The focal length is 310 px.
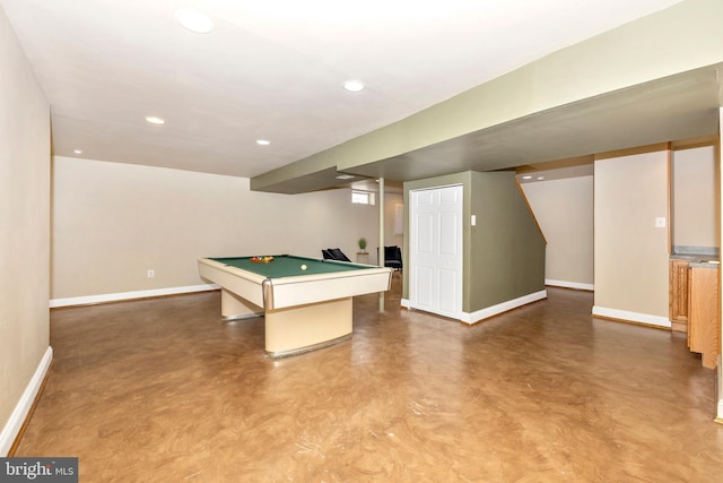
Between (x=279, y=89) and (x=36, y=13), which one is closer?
(x=36, y=13)

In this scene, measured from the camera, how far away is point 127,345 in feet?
11.3

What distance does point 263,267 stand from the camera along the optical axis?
12.6ft

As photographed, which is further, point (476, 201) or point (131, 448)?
point (476, 201)

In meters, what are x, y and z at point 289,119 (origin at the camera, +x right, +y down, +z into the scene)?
(-0.75, -1.27, 3.25)

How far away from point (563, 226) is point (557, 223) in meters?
0.14

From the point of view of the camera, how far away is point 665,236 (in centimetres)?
404

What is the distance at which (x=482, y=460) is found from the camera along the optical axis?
170 centimetres

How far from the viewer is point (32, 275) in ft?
7.59

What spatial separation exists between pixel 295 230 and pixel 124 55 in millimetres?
5560

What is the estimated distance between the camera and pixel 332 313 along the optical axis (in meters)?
3.47

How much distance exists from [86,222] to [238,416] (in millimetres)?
5087

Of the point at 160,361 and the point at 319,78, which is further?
the point at 160,361

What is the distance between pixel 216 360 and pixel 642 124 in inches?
163

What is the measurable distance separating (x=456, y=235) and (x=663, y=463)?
301 cm

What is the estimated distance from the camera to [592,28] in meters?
1.78

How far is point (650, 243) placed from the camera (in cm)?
415

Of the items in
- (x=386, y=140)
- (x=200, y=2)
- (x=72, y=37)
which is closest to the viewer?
(x=200, y=2)

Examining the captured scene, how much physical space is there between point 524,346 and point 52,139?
6.34 m

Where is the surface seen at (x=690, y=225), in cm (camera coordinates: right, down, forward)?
(456, -22, 431)

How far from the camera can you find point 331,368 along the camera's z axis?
2.85 metres

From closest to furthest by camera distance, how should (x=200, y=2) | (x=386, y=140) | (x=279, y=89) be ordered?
1. (x=200, y=2)
2. (x=279, y=89)
3. (x=386, y=140)

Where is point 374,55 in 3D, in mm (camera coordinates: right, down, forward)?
(86, -1232, 2070)
